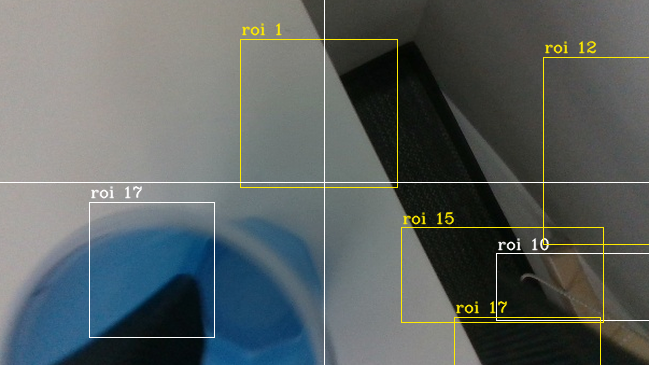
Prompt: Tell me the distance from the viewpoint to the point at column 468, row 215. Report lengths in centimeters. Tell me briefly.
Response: Roughly 77.9 cm from the viewpoint.

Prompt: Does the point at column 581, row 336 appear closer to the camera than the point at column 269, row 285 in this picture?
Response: yes

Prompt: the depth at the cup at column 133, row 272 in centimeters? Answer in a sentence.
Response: I'd estimate 18.2 cm.

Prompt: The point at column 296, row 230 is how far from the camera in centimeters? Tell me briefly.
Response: Approximately 17.2 cm.

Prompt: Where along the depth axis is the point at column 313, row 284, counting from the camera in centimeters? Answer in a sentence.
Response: It's about 17.2 cm away.

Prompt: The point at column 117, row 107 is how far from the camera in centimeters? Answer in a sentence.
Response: The point at column 117, row 107 sits about 18.0 cm away.

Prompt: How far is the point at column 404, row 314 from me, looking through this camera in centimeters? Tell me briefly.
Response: Maybe 16.9 cm.

